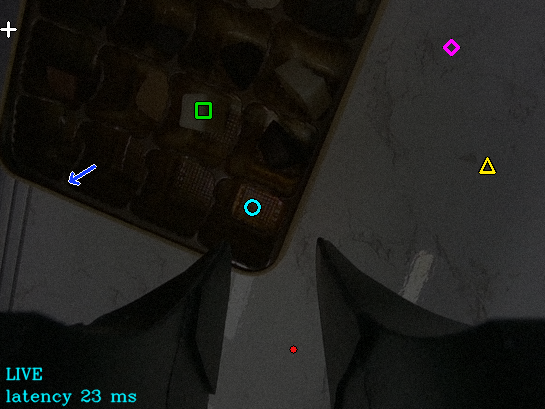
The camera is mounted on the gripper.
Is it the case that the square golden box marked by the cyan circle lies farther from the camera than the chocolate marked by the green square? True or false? true
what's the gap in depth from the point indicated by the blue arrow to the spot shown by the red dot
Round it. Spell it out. five centimetres
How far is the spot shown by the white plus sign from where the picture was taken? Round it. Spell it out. twenty-six centimetres
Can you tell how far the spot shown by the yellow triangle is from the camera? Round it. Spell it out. twenty-three centimetres
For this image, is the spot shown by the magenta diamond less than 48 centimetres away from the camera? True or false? true
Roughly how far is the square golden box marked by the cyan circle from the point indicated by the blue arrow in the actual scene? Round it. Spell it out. eleven centimetres
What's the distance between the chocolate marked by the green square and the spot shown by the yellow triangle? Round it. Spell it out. eighteen centimetres
